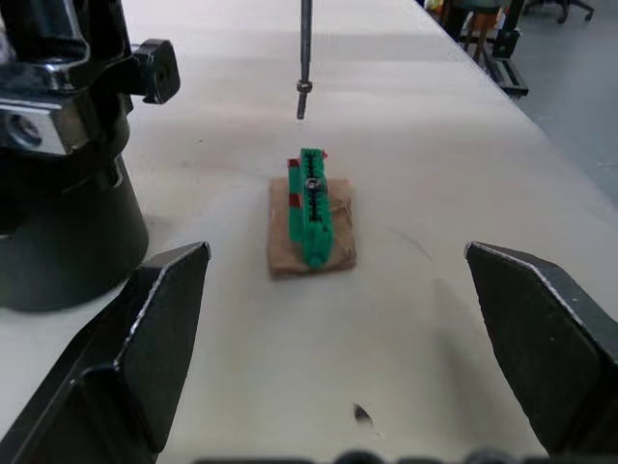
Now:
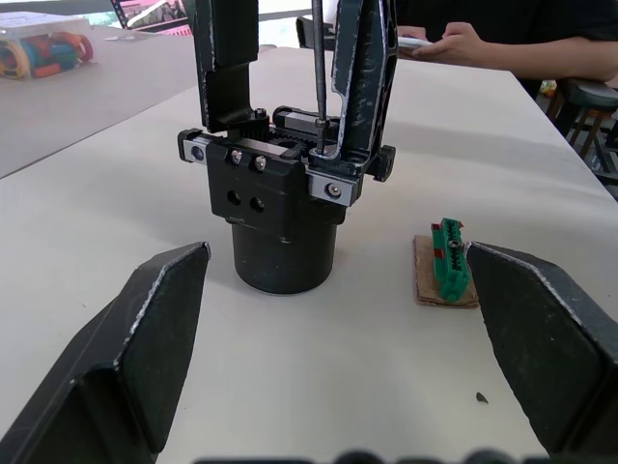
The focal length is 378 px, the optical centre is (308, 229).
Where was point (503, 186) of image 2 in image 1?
[385, 98]
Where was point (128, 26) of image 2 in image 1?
out of view
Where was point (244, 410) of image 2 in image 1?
out of view
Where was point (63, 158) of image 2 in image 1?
out of view
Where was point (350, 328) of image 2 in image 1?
hidden
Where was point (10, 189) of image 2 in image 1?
out of view
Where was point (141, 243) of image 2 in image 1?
out of view
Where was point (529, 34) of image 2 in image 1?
out of view
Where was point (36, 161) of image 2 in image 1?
out of view
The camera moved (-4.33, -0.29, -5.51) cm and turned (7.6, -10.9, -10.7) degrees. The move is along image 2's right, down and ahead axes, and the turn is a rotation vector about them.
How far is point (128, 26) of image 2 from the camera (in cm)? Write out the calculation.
Same point in image 1: out of view, so can't triangulate
Depth ≈ 79.6 cm
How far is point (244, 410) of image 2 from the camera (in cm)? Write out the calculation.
Same point in image 1: out of view, so can't triangulate
Depth ≈ 12.8 cm
